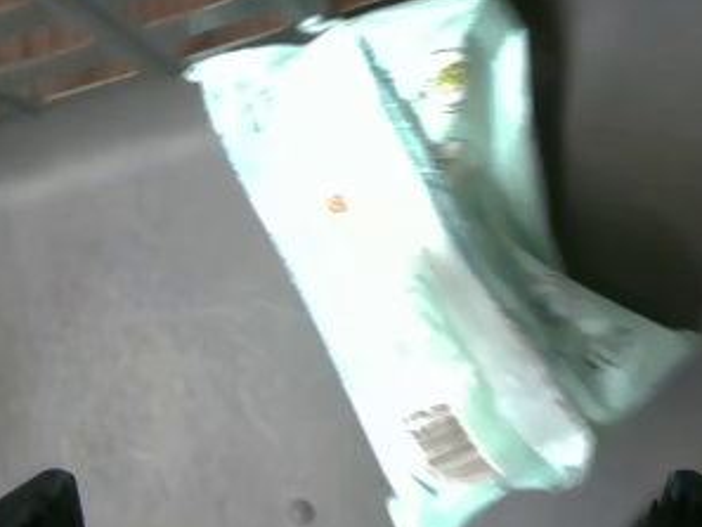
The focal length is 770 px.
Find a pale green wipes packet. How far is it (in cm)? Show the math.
Position in the image: (372, 119)
Edge pixels: (356, 20), (567, 482)
Span in the image = sqrt((567 - 356)^2 + (482 - 20)^2) = 508 px
True span ≈ 10.7 cm
Depth = focal length * true span / span in the image = 770 * 10.7 / 508 = 16.2 cm
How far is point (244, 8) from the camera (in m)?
0.154
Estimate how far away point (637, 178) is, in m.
0.183
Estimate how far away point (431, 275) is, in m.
0.162
